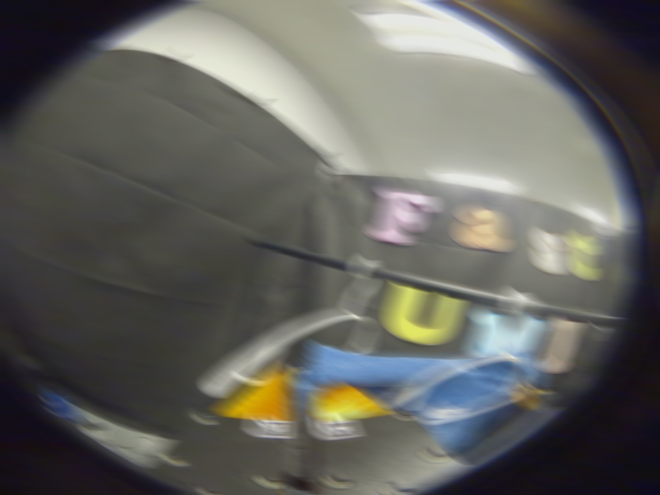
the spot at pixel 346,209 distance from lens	123.1 cm.
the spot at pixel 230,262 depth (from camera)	84.8 cm.
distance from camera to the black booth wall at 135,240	51.9 cm.
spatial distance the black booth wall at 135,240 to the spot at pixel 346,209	104.8 cm.
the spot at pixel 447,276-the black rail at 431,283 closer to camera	The black rail at 431,283.
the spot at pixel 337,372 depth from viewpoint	10.7 cm.
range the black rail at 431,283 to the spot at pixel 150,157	92.0 cm.
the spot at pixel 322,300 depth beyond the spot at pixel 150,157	47.7 cm.
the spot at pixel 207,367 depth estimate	70.2 cm.
